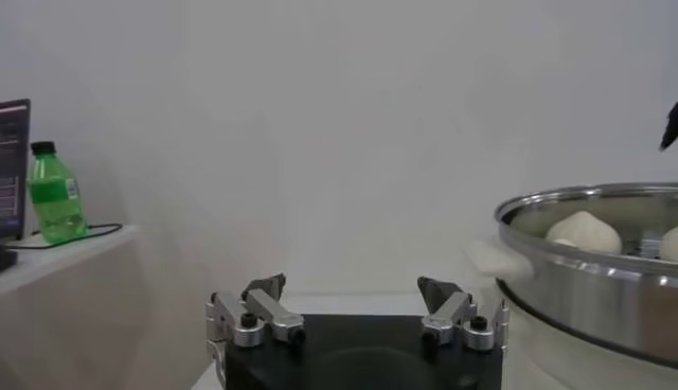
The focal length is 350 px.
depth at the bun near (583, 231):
39.7 centimeters
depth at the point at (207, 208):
74.1 centimeters
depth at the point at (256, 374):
12.4 centimeters
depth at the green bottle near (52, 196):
56.8 centimeters
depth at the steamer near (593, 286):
25.3 centimeters
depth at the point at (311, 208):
69.7 centimeters
